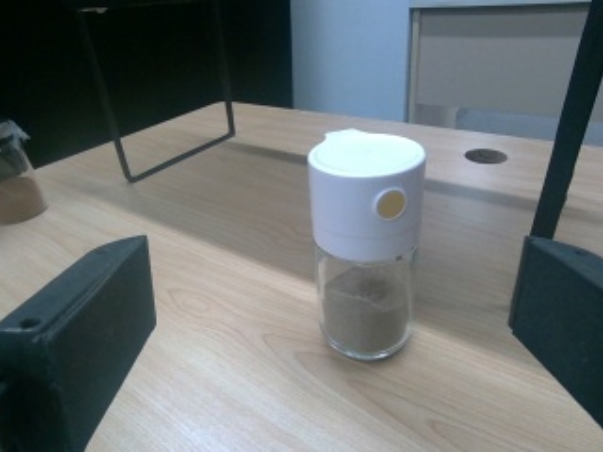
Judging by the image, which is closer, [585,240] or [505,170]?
[585,240]

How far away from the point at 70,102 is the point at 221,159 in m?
0.687

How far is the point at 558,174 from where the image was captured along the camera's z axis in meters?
0.246

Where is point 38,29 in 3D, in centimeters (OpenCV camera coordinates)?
(-62.3, -46.7, 95.3)

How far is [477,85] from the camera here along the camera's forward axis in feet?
5.306

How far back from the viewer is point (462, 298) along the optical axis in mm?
318

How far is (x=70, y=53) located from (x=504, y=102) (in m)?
1.482

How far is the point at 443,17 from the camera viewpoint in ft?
5.183

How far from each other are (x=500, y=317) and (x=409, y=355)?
0.078 meters

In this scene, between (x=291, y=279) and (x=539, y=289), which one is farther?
(x=291, y=279)

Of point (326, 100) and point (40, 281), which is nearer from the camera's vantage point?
point (40, 281)

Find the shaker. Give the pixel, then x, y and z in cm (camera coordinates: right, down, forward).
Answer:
(366, 247), at (3.5, 1.2, 22.4)

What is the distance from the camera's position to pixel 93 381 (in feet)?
0.228

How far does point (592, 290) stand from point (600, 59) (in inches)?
7.95

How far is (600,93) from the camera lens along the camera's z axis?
1393 mm

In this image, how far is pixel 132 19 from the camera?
1085 millimetres

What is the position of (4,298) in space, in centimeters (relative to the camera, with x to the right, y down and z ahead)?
(-26.3, 6.4, 35.5)

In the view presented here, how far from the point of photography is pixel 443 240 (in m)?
0.388
